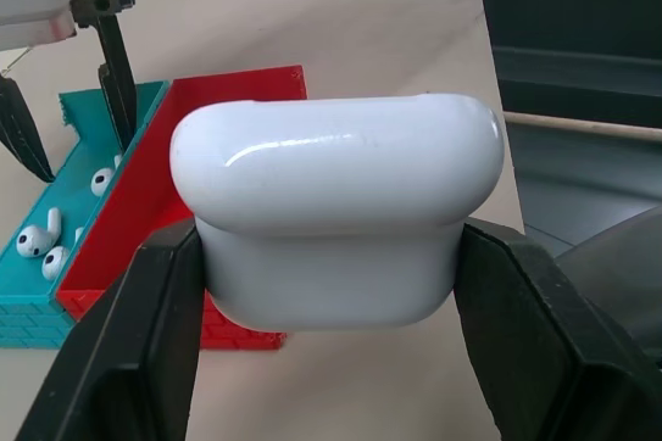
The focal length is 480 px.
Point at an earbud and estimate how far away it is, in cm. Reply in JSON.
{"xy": [34, 241], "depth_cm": 20.9}
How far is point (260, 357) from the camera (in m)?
0.15
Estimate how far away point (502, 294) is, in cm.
7.6
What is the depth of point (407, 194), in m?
0.07
